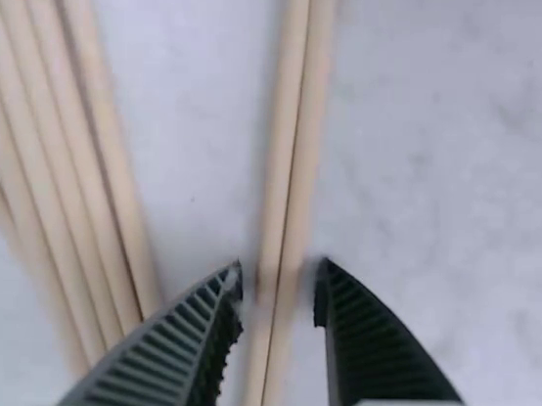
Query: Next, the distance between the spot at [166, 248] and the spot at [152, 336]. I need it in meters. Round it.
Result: 0.05 m
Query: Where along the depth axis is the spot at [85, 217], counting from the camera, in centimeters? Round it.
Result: 13 cm
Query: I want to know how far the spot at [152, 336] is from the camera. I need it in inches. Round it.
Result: 4 in
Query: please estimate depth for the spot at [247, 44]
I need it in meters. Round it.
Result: 0.11 m
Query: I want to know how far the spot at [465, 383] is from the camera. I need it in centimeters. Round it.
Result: 16 cm
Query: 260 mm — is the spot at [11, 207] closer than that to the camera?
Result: Yes
